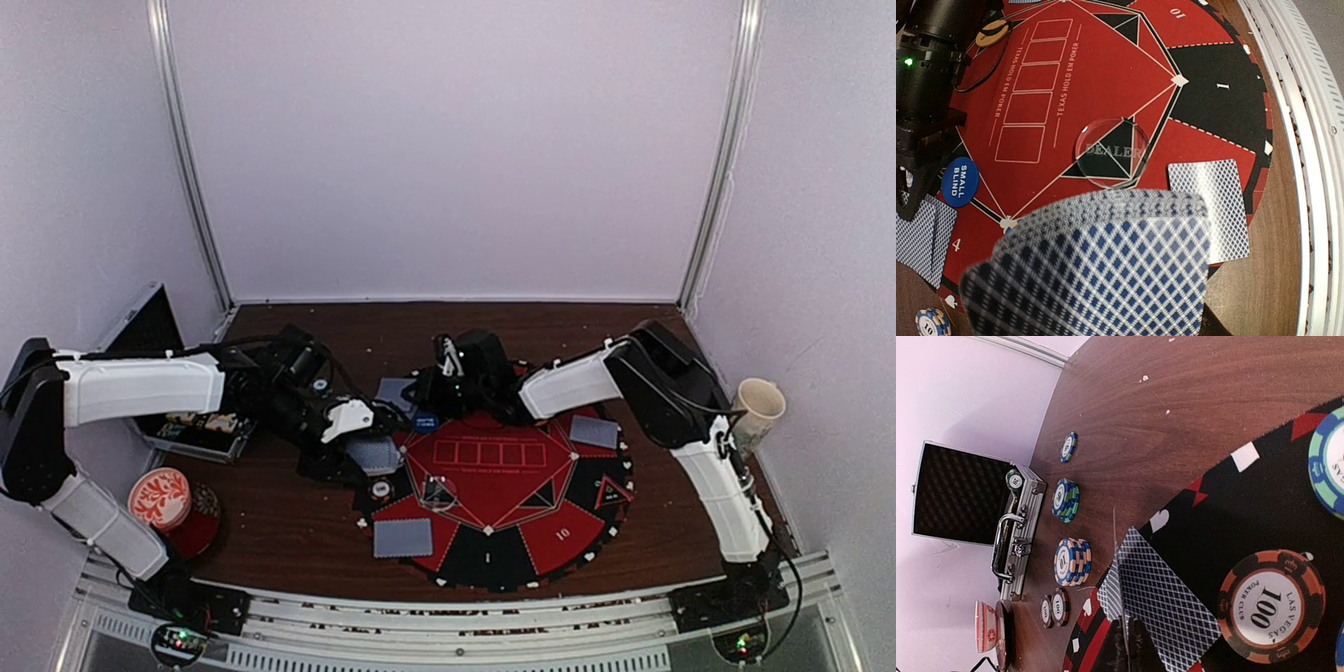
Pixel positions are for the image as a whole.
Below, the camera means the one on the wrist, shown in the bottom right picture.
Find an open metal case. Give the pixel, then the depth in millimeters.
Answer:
[1016, 538], 317 millimeters

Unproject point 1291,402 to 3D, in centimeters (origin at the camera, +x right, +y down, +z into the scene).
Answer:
(7.3, -4.4, 7.9)

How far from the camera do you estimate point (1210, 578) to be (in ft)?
0.311

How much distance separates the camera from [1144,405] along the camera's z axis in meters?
0.171

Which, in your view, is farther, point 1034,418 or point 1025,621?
point 1034,418

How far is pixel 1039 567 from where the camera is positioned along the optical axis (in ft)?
0.955

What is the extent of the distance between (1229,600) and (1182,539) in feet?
0.140

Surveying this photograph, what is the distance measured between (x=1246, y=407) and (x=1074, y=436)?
0.697 feet

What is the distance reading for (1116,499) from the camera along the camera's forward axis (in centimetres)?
17.5

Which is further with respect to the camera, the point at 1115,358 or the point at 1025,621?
the point at 1025,621

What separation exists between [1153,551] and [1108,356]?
0.829 ft

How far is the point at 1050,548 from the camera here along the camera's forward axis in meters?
0.267

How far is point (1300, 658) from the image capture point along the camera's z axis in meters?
0.054

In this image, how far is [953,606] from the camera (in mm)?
462

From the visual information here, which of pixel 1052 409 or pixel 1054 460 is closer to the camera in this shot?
pixel 1054 460

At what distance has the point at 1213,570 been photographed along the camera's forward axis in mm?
95

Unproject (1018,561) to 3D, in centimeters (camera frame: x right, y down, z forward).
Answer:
(-15.9, 9.0, 32.8)

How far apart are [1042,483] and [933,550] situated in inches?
15.10
